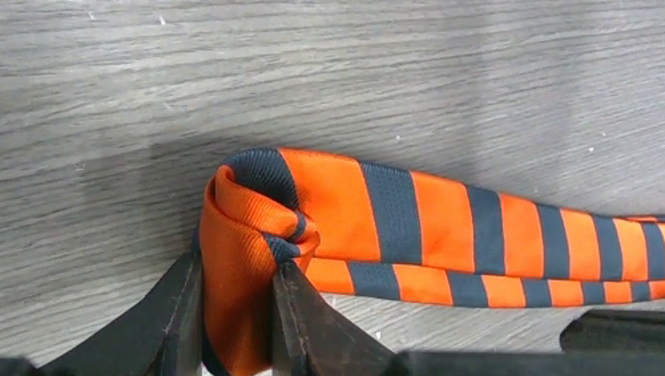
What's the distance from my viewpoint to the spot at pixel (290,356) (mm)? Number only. 89
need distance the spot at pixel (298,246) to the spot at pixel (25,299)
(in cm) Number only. 7.0
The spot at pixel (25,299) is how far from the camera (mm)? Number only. 134
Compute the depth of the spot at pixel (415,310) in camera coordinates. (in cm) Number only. 24.1
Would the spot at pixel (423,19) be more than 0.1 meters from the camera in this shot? Yes.
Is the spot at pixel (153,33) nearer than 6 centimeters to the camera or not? No.
